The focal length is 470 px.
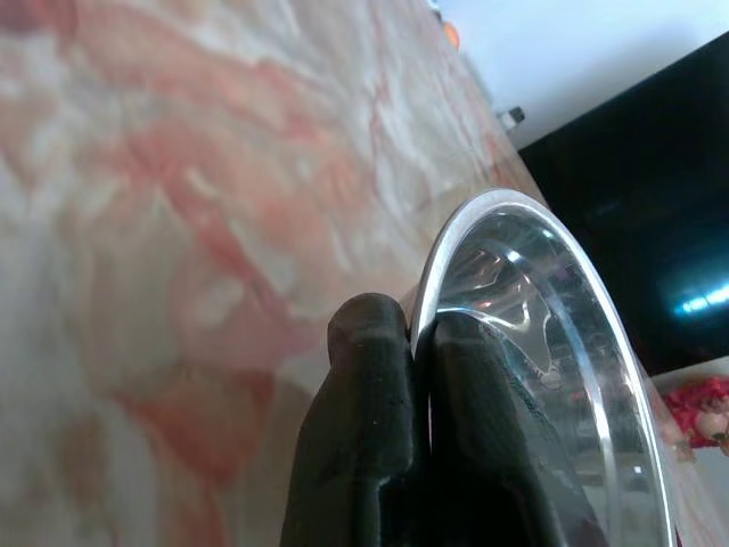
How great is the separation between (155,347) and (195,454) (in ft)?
0.101

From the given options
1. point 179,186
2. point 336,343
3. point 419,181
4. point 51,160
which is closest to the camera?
point 336,343

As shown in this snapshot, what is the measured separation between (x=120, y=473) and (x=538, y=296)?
0.487 ft

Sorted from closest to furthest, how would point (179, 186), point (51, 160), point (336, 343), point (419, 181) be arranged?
point (336, 343) → point (51, 160) → point (179, 186) → point (419, 181)

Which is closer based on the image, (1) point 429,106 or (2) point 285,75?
(2) point 285,75

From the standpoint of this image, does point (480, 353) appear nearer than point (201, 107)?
Yes

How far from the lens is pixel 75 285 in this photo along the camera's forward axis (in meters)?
0.116

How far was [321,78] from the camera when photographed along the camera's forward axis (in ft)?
0.942

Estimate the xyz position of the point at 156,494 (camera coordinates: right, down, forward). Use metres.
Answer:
(-0.052, 0.054, 0.111)

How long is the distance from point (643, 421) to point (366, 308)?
0.463 feet

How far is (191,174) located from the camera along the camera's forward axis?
0.540 ft

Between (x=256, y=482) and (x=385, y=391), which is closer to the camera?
(x=385, y=391)

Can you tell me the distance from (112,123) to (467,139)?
473 mm

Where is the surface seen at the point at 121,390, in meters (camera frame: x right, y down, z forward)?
(-0.062, 0.029, 0.114)

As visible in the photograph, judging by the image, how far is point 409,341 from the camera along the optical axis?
0.086 m

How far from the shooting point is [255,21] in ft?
0.817

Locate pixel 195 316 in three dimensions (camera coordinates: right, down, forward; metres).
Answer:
(-0.053, 0.013, 0.141)

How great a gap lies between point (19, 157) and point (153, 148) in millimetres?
42

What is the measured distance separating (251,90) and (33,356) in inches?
6.21

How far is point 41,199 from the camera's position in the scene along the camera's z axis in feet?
0.388

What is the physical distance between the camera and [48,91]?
5.22 inches

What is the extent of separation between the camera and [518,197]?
14.3cm

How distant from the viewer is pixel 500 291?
0.170m
